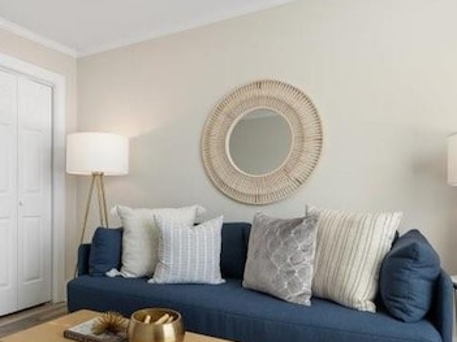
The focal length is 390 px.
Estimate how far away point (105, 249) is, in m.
2.668
